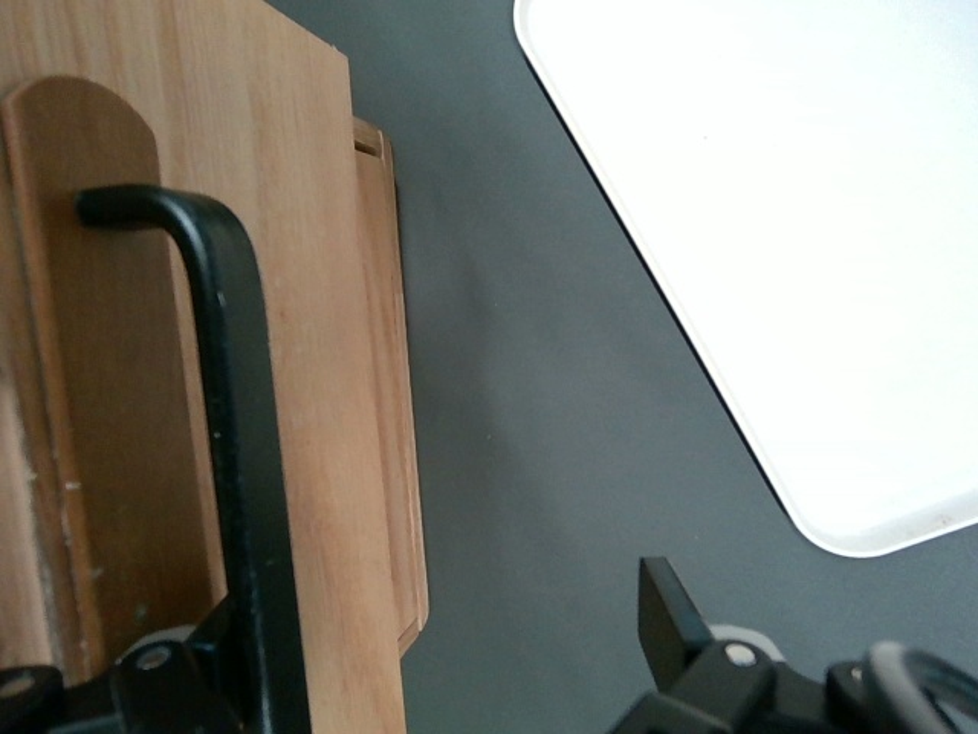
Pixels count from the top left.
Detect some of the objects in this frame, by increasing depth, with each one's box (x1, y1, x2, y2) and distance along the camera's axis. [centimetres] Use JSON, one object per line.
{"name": "wooden cabinet", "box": [0, 0, 428, 734], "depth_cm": 17.4}
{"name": "white tray", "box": [515, 0, 978, 557], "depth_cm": 31.6}

